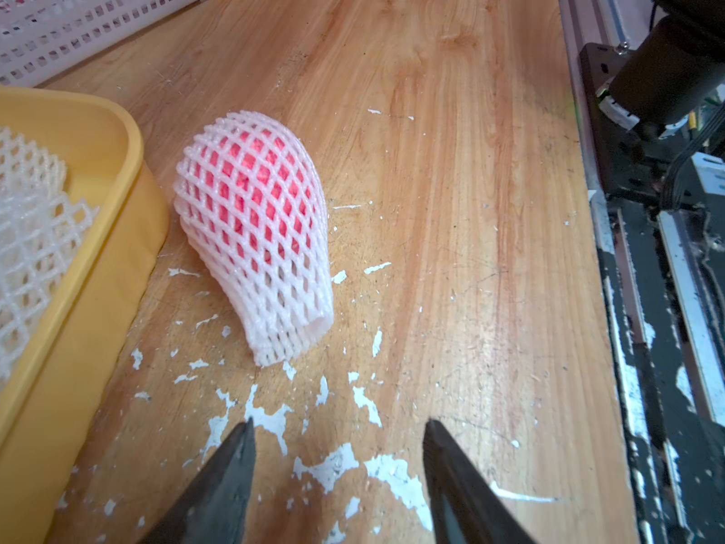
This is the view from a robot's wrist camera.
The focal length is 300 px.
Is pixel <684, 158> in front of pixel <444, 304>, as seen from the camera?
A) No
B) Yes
A
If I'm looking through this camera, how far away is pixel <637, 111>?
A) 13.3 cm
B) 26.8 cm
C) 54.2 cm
B
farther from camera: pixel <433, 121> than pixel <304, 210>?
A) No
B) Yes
B
